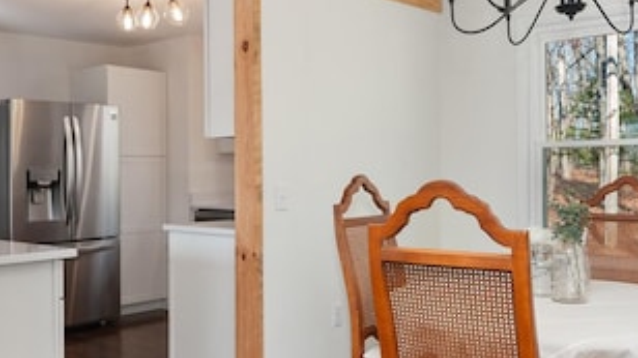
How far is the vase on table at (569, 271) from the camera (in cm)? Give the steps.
Edge pixels: (569, 241), (569, 303)
Physical size ≈ 21.3 cm
Size in the image = 303 - 241 = 62 px
Focal length ≈ 730 px
Depth = focal length * physical size / size in the image = 730 * 21.3 / 62 = 250.8 cm
